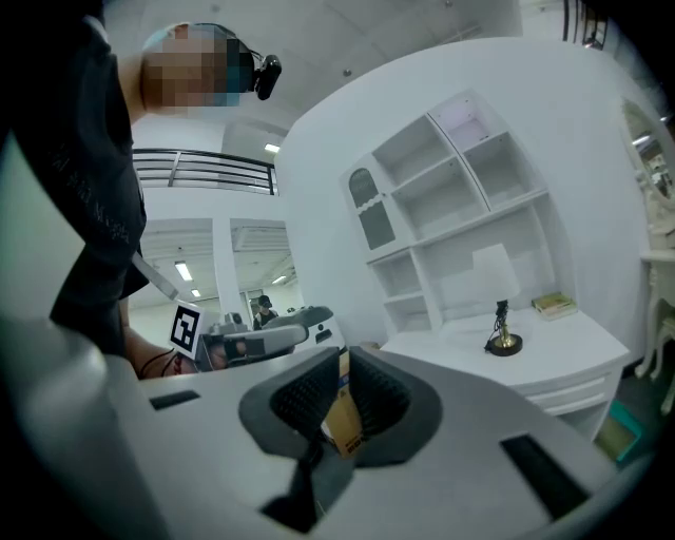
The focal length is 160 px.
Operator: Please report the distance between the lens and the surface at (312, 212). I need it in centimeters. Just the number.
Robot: 170.4
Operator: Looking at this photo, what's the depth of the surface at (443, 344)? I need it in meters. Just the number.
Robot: 0.624
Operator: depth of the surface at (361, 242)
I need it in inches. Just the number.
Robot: 38.1
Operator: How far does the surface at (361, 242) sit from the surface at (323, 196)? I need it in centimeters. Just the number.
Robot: 87.8
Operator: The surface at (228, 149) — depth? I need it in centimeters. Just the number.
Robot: 284.8
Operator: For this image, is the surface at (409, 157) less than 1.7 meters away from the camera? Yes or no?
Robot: Yes
